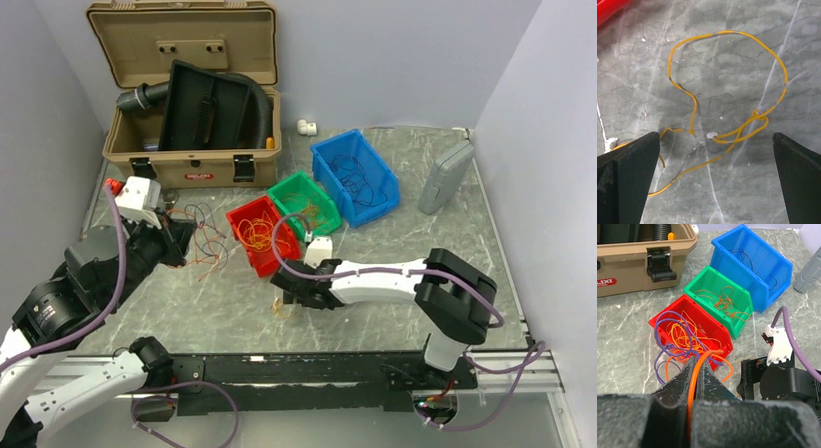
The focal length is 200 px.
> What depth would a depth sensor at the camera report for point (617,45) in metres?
0.141
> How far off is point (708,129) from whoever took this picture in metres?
0.153
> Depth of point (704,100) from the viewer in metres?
0.147
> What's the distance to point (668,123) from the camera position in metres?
0.155
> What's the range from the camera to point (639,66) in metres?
0.144
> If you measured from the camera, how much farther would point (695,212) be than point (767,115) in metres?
0.032
